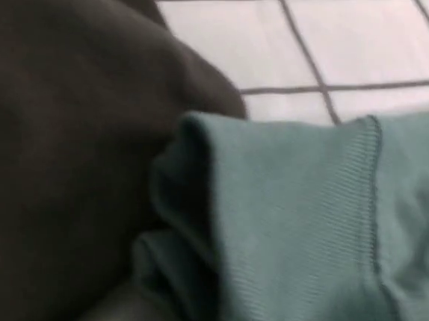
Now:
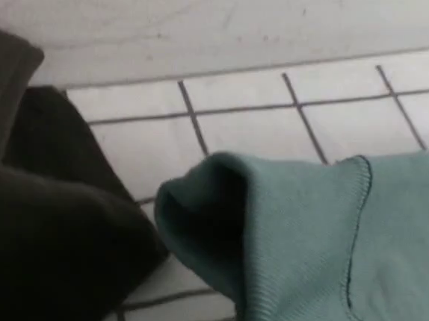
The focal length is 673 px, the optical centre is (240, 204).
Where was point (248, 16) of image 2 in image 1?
out of view
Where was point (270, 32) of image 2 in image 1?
out of view
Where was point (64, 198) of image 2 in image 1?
[134, 32]
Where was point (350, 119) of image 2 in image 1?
out of view
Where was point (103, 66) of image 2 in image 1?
out of view
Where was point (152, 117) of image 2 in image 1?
out of view
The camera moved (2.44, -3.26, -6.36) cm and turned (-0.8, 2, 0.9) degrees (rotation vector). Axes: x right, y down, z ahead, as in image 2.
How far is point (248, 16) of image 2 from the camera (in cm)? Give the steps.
Same point in image 1: out of view, so can't triangulate
Depth by eye: about 28.9 cm
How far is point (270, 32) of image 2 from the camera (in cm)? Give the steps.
Same point in image 1: out of view, so can't triangulate
Depth by eye: about 30.4 cm
